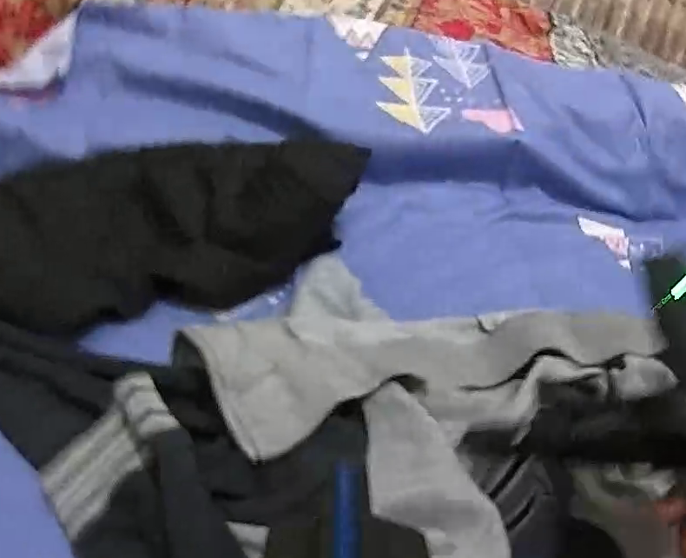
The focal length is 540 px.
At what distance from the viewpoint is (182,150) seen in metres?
0.513

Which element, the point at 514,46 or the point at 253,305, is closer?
the point at 253,305

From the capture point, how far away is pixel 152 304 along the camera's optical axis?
42.0 centimetres

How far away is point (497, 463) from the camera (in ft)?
1.052

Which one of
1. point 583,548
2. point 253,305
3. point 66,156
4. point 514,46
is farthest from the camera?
point 514,46

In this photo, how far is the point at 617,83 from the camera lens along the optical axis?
71.9 centimetres

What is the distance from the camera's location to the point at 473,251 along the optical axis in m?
0.540

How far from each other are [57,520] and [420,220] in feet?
1.478

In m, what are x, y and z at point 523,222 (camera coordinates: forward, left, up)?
(0.615, -0.213, 0.072)

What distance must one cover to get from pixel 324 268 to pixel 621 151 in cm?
50.0

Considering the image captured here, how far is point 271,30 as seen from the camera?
0.641 m

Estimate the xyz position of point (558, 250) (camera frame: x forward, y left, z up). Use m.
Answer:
(0.574, -0.242, 0.037)

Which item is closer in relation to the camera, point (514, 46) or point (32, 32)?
point (32, 32)

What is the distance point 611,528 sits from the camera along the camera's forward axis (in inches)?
11.43

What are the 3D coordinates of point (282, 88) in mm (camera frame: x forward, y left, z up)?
(607, 70, 227)

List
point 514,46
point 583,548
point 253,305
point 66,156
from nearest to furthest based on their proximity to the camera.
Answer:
1. point 583,548
2. point 253,305
3. point 66,156
4. point 514,46

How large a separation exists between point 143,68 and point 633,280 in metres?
0.631

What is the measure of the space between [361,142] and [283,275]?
0.712 ft

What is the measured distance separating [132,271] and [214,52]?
34.2 cm

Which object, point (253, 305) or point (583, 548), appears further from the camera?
point (253, 305)

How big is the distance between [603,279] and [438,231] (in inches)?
7.48

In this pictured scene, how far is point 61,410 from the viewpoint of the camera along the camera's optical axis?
1.020 ft

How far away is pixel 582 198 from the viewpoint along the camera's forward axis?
2.187 ft
